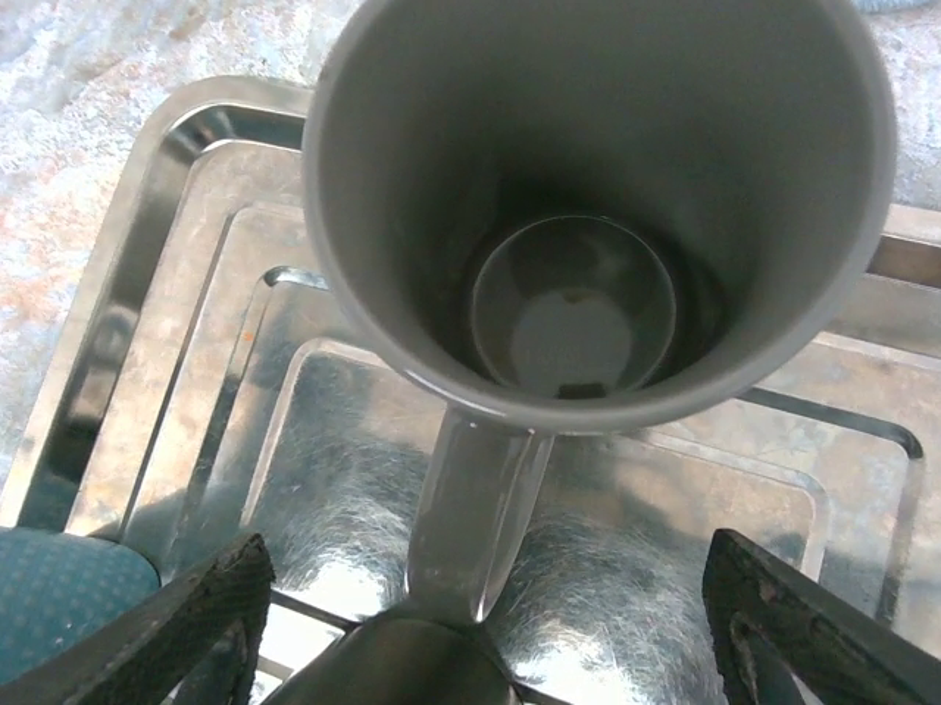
| fingertips to the grey cup @ column 588, row 191 | right 29 mm, up 43 mm, forward 98 mm |
